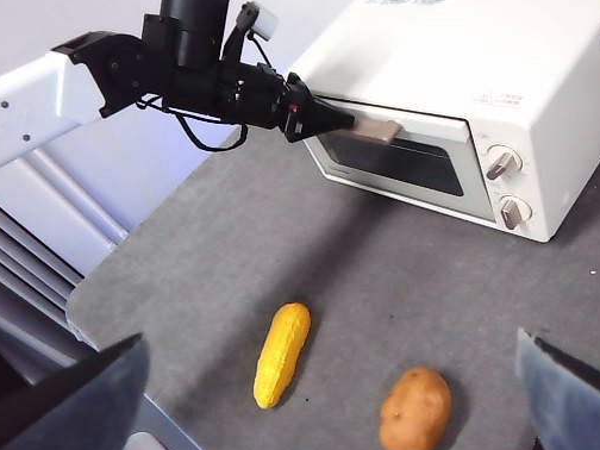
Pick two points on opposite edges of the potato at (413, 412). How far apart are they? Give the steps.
Physical size ≈ 6.0 cm
Edge pixels: (386, 399), (443, 428)
Size in pixels = √((443 − 386)² + (428 − 399)²) = 64 px
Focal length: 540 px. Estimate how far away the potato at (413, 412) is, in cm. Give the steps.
Distance = focal length × physical size ÷ size in pixels = 540 × 6.0 ÷ 64 = 50.6 cm
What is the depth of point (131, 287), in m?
0.86
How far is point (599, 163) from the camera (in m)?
0.67
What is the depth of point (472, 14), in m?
0.62
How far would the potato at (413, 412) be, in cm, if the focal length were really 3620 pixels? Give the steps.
Distance = focal length × physical size ÷ size in pixels = 3620 × 6.0 ÷ 64 = 339.4 cm
